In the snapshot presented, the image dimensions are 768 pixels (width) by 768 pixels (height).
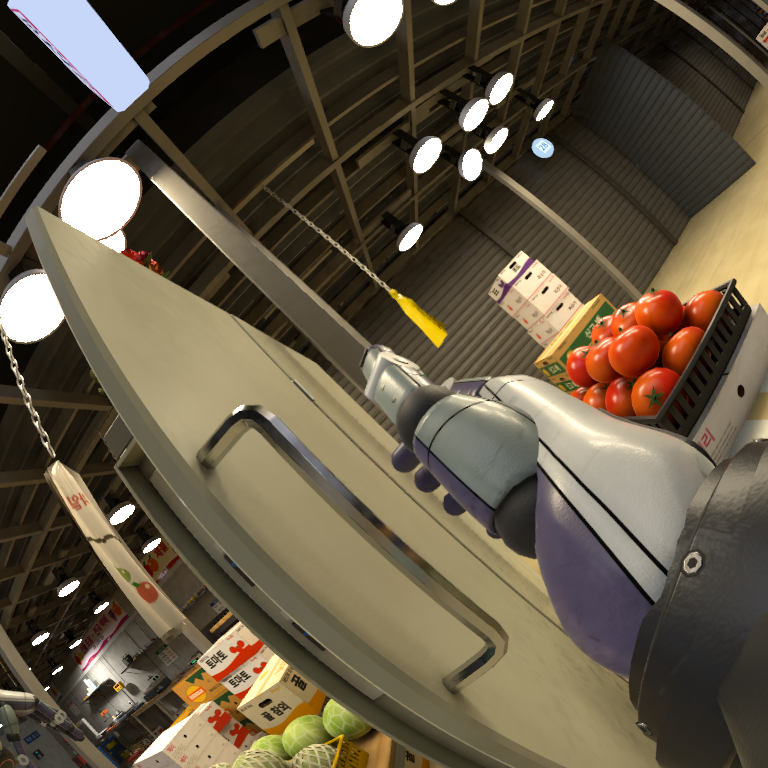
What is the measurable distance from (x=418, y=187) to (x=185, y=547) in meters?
3.408

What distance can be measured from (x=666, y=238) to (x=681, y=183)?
95.0 cm

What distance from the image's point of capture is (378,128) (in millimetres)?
2029

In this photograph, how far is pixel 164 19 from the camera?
3.518 meters

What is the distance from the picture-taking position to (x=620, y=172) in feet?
14.240

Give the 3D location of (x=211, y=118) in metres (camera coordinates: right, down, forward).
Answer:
(-3.069, -4.723, 5.131)

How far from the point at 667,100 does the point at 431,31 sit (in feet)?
12.359

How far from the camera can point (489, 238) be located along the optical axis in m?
4.375

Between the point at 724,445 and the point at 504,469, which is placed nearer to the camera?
the point at 504,469

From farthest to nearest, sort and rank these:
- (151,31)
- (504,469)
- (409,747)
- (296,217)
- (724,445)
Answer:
(151,31), (296,217), (409,747), (724,445), (504,469)

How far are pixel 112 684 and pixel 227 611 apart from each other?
585.0 cm

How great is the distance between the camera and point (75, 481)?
0.601m

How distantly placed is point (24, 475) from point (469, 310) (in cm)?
451.2

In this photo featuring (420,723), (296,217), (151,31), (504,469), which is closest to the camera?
(504,469)

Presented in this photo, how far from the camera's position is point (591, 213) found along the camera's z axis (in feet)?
14.153

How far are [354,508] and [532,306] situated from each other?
2665mm

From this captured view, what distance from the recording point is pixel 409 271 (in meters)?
4.451

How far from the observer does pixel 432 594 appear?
17.8cm

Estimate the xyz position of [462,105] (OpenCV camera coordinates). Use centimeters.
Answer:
(54.9, -194.6, 212.6)

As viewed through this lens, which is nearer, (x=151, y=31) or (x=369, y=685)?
(x=369, y=685)

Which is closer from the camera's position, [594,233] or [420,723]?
[420,723]

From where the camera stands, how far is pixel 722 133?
262.3 cm

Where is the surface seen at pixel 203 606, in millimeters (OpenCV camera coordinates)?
(-2519, 3105, 4267)
